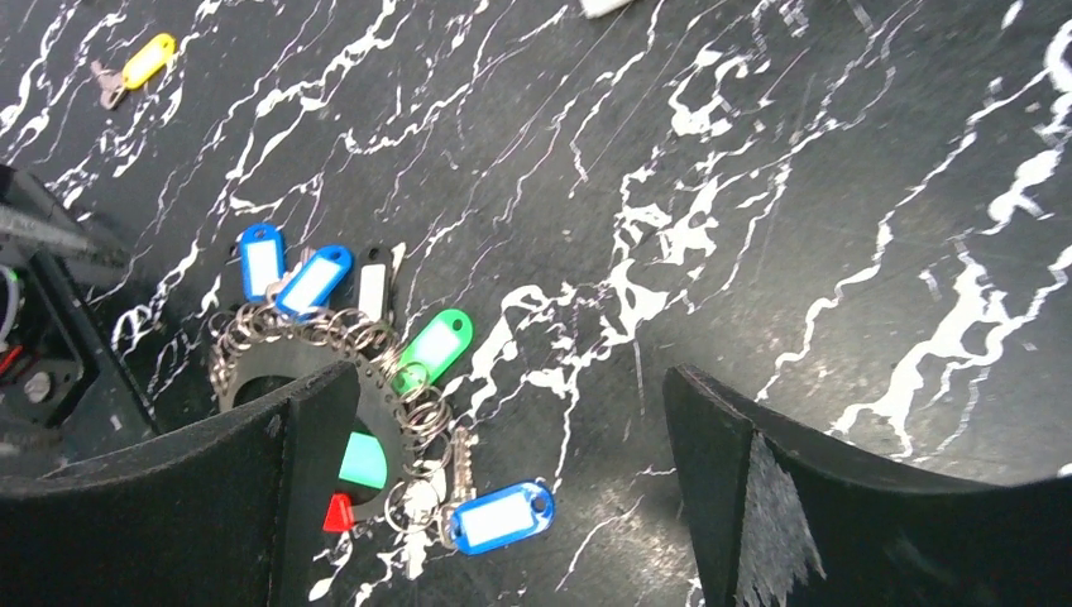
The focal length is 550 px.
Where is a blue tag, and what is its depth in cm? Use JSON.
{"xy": [507, 515], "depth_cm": 23.3}
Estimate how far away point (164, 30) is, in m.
0.38
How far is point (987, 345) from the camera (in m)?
0.19
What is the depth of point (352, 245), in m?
0.29
